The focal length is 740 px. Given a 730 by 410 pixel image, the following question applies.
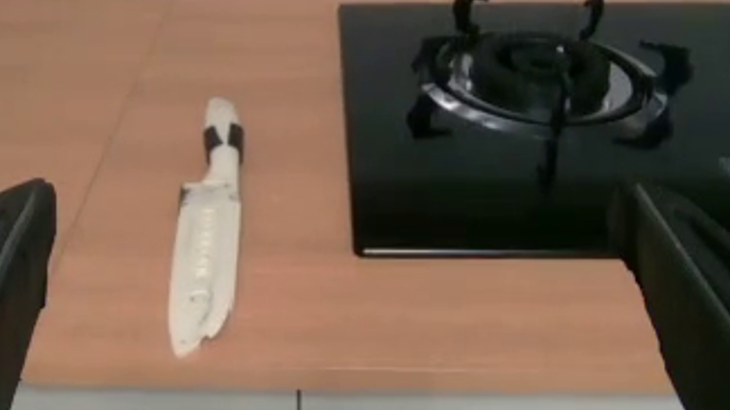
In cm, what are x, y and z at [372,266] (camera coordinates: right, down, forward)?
(0.4, 4.0, 47.6)

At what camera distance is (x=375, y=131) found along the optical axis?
60.1 cm

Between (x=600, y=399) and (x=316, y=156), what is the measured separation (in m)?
0.27

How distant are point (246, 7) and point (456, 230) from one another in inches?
16.90

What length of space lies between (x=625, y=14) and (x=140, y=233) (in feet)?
1.87

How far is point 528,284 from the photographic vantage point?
0.47 metres

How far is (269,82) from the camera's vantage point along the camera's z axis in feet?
2.19

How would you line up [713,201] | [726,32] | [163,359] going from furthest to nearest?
[726,32] → [713,201] → [163,359]

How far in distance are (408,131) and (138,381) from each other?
0.30m

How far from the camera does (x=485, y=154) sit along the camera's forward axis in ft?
1.91

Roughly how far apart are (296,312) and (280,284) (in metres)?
0.03

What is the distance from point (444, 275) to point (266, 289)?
0.372 feet

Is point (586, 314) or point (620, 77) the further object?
point (620, 77)

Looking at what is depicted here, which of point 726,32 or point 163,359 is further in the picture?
point 726,32

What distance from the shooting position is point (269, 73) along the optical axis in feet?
2.24

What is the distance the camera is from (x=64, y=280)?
448 millimetres

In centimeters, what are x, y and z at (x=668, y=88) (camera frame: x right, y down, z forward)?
(26.2, -10.1, 67.2)

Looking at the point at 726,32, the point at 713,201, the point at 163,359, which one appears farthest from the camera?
the point at 726,32

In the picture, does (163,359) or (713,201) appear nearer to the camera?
(163,359)

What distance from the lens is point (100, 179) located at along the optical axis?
0.54 m

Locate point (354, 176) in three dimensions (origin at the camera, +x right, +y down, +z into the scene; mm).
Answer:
(-9, -21, 549)

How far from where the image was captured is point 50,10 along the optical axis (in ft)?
2.57

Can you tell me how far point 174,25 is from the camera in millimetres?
763
